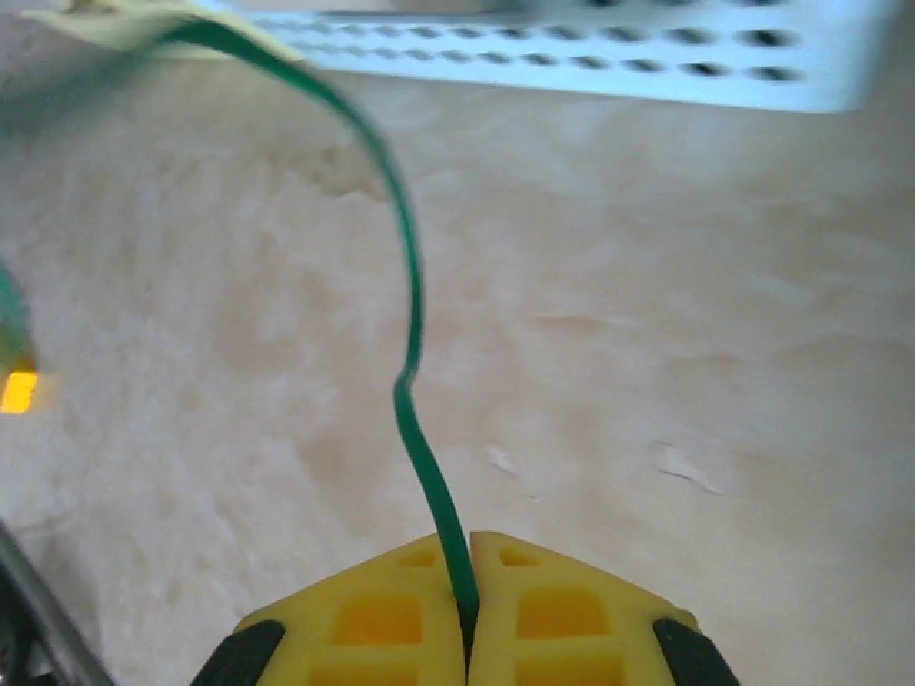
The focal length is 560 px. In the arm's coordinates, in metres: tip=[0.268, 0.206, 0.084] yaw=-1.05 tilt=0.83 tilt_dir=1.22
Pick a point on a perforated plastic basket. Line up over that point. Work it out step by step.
Perforated plastic basket: at (805, 56)
Where the gripper would land: (614, 510)
Gap right in the image ≈ 0.055 m
Gap up in the image ≈ 0.093 m
Image right, in the arm's axes = (cos(yaw), sin(yaw)) = (cos(-1.05), sin(-1.05)) = (0.498, -0.867)
Image up, in the arm's axes = (-sin(yaw), cos(yaw)) = (0.867, 0.498)
Move = gap right · image right + gap up · image up = 0.055 · (0.498, -0.867) + 0.093 · (0.867, 0.498) = (0.108, -0.001) m
New position = tip + move = (0.268, 0.206) + (0.108, -0.001) = (0.376, 0.205) m
Length of the move = √(0.108² + (-0.001)²) = 0.108 m
Lined up already (within 0.02 m)? 0.108 ≥ 0.02, so no
